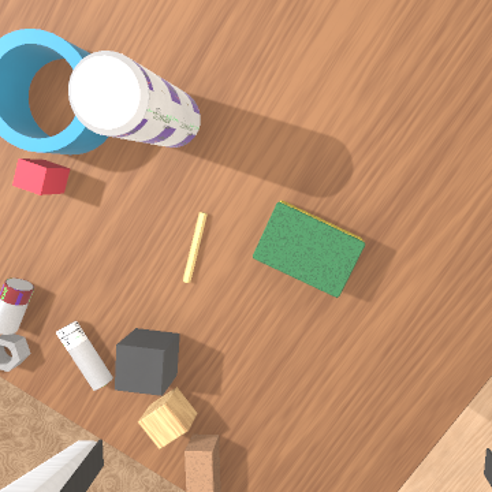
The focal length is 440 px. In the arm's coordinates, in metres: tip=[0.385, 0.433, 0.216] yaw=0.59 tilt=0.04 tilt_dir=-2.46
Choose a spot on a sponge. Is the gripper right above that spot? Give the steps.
Sponge: at (309, 249)
Going straight down, the gripper lands at: (311, 257)
Error right in the image ≈ -0.002 m
Error up in the image ≈ 0.007 m
Image right, in the arm's axes = (cos(yaw), sin(yaw)) = (cos(0.59), sin(0.59)) = (0.831, 0.556)
Image up, in the arm's axes = (-sin(yaw), cos(yaw)) = (-0.556, 0.831)
Move = error right * image right + error up * image up = -0.002 * (0.831, 0.556) + 0.007 * (-0.556, 0.831) = (-0.006, 0.005) m
Target = tip + move = (0.385, 0.433) + (-0.006, 0.005) = (0.379, 0.438) m
Distance to move = sqrt((-0.006)^2 + 0.005^2) = 0.008 m
Lined up (within 0.02 m)? 0.008 < 0.02, so yes
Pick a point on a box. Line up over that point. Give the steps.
Box: at (202, 463)
Going straight down, the gripper lands at: (311, 257)
Error right in the image ≈ -0.101 m
Error up in the image ≈ -0.213 m
Image right, in the arm's axes = (cos(yaw), sin(yaw)) = (cos(0.59), sin(0.59)) = (0.831, 0.556)
Image up, in the arm's axes = (-sin(yaw), cos(yaw)) = (-0.556, 0.831)
Move = error right * image right + error up * image up = -0.101 * (0.831, 0.556) + (-0.213) * (-0.556, 0.831) = (0.034, -0.233) m
Target = tip + move = (0.385, 0.433) + (0.034, -0.233) = (0.419, 0.200) m
Distance to move = sqrt(0.034^2 + (-0.233)^2) = 0.235 m
Lined up before the move (within 0.02 m)? 0.235 >= 0.02, so no
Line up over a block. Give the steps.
Block: at (146, 361)
Going straight down, the gripper lands at: (311, 257)
Error right in the image ≈ -0.148 m
Error up in the image ≈ -0.101 m
Image right, in the arm's axes = (cos(yaw), sin(yaw)) = (cos(0.59), sin(0.59)) = (0.831, 0.556)
Image up, in the arm's axes = (-sin(yaw), cos(yaw)) = (-0.556, 0.831)
Move = error right * image right + error up * image up = -0.148 * (0.831, 0.556) + (-0.101) * (-0.556, 0.831) = (-0.067, -0.166) m
Target = tip + move = (0.385, 0.433) + (-0.067, -0.166) = (0.318, 0.267) m
Distance to move = sqrt((-0.067)^2 + (-0.166)^2) = 0.179 m
Lined up before the move (within 0.02 m)? 0.179 >= 0.02, so no
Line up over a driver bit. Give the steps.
Driver bit: at (194, 248)
Going straight down, the gripper lands at: (311, 257)
Error right in the image ≈ -0.114 m
Error up in the image ≈ 0.001 m
Image right, in the arm's axes = (cos(yaw), sin(yaw)) = (cos(0.59), sin(0.59)) = (0.831, 0.556)
Image up, in the arm's axes = (-sin(yaw), cos(yaw)) = (-0.556, 0.831)
Move = error right * image right + error up * image up = -0.114 * (0.831, 0.556) + 0.001 * (-0.556, 0.831) = (-0.095, -0.063) m
Target = tip + move = (0.385, 0.433) + (-0.095, -0.063) = (0.290, 0.370) m
Distance to move = sqrt((-0.095)^2 + (-0.063)^2) = 0.114 m
Lined up before the move (within 0.02 m)? 0.114 >= 0.02, so no
